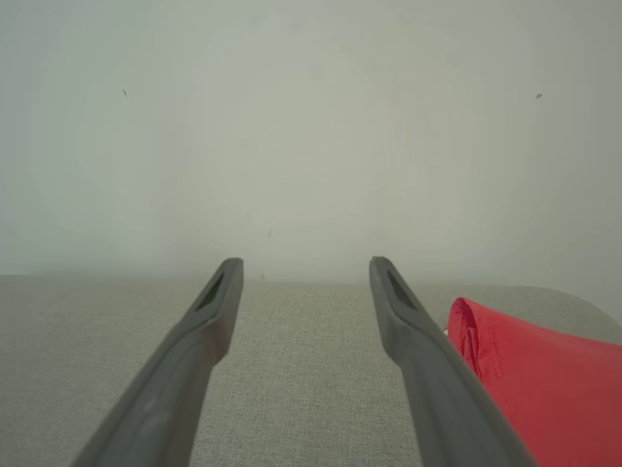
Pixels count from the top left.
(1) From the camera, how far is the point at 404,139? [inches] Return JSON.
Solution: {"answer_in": 16.6}
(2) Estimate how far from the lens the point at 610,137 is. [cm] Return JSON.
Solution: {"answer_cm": 37.1}
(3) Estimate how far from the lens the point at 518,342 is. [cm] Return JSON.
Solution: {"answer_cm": 22.7}
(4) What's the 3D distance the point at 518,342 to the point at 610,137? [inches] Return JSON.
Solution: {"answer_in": 12.5}
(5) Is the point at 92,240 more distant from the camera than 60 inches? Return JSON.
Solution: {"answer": false}
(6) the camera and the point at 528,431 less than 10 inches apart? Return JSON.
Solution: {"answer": true}
